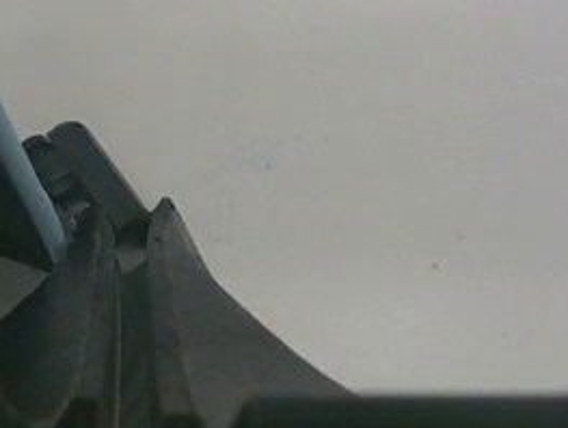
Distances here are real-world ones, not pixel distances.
Prompt: Please compute the straight-line distance between the point at (407, 413) and the point at (346, 219). No need to be exact.
Response: Approximately 0.32m.

Prompt: Please compute the straight-line distance between the point at (456, 141) and the point at (210, 158). No need to be exact.
Response: Approximately 0.10m.

Prompt: Please compute the straight-line distance between the point at (456, 1) and the point at (11, 7). No need to be exact.
Response: Approximately 0.21m.

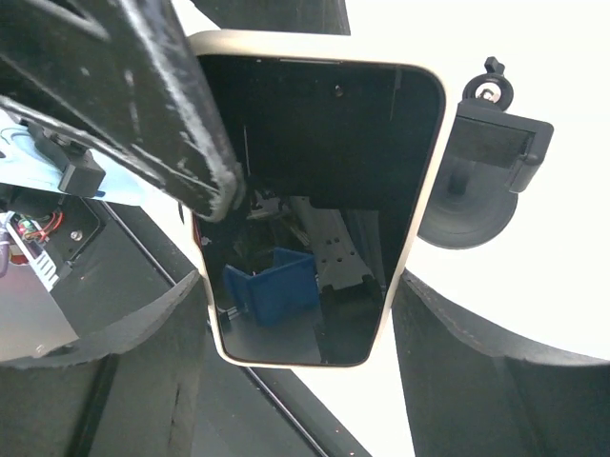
Prompt: Please compute the straight-line distance between the point at (271, 66) and the point at (435, 29). No need to be exact.
Response: Approximately 0.42m.

Prompt: Please compute the straight-line distance between the point at (339, 347) and the point at (190, 71). No need to be exact.
Response: Approximately 0.11m.

Prompt: Please compute the straight-line distance between the point at (485, 374) and the point at (433, 384). No need to be exact.
Response: Approximately 0.03m.

